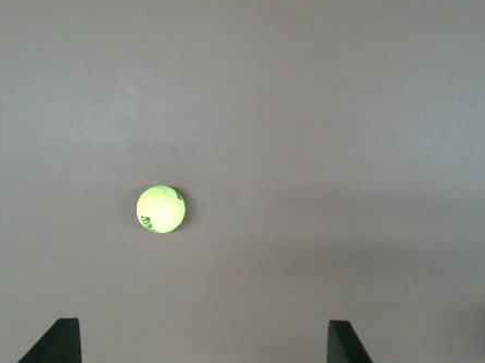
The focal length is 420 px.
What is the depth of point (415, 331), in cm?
65.2
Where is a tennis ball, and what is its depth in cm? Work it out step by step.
Position in the image: (160, 203)
Edge pixels: (137, 209), (184, 209)
Apparent size = 184 - 137 = 47 px
True size ≈ 6.7 cm
Depth = focal length × true size / apparent size = 420 × 6.7 / 47 = 59.9 cm
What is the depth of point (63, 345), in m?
0.135
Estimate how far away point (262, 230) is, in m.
0.642
